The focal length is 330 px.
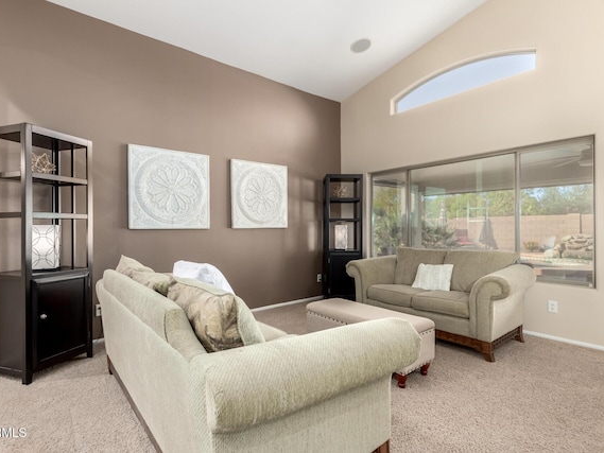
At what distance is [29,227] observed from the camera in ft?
7.93

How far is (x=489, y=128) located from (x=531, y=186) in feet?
2.62

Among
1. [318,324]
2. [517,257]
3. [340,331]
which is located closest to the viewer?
[340,331]

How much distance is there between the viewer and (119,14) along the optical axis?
3.22 metres

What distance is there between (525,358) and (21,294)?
13.5 ft

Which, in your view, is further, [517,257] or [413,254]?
[413,254]

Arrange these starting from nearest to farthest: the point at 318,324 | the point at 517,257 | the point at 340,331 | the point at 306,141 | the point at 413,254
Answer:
the point at 340,331 → the point at 318,324 → the point at 517,257 → the point at 413,254 → the point at 306,141

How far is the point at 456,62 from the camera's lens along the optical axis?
168 inches

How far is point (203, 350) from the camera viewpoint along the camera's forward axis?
1.19m

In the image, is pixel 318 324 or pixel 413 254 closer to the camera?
pixel 318 324

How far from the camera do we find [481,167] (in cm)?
418

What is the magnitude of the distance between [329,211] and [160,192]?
8.25 ft

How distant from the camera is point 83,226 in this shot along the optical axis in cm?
319

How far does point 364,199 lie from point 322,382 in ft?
14.7

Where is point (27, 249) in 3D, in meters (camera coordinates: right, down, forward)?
(-2.03, 0.17, 2.39)

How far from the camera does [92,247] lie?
308 cm

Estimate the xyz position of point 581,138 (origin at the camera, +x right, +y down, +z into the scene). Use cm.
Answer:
(275, -87, 339)

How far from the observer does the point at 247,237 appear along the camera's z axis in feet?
14.6

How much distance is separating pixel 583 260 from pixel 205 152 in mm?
4201

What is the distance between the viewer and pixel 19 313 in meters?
2.41

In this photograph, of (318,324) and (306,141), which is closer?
(318,324)

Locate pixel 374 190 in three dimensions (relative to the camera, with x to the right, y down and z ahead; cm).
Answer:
(116, -59, 547)

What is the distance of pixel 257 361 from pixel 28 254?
2.32m
